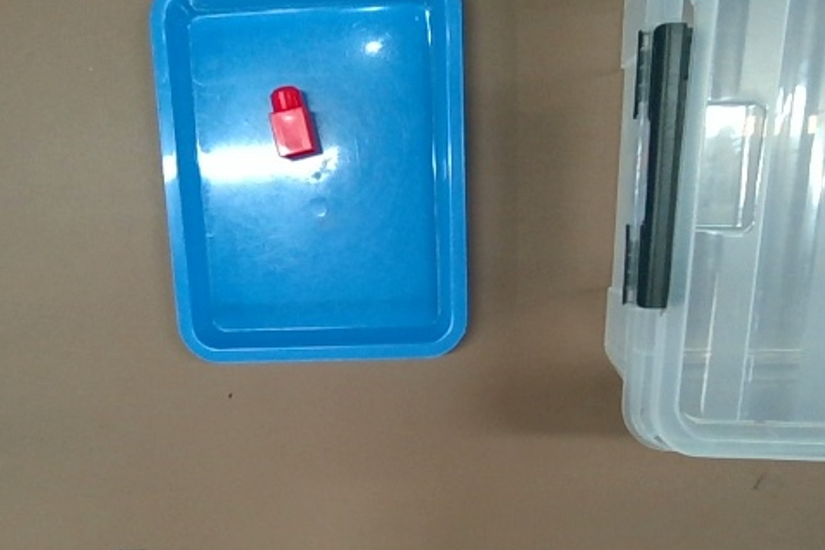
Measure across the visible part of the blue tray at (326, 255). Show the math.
Physical span ≈ 26.2 cm
Edges: (165, 172), (462, 156)
Apparent span = √((462 - 165)² + (172 - 156)²) = 297 px
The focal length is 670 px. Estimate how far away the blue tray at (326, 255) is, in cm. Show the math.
Distance from the camera = focal length × physical span / apparent span = 670 × 26.2 / 297 = 59.1 cm
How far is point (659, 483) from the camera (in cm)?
65.4
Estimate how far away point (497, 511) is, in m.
0.667
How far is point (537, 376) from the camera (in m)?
0.638
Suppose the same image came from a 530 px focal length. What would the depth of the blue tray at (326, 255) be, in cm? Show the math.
Distance from the camera = focal length × physical span / apparent span = 530 × 26.2 / 297 = 46.8 cm
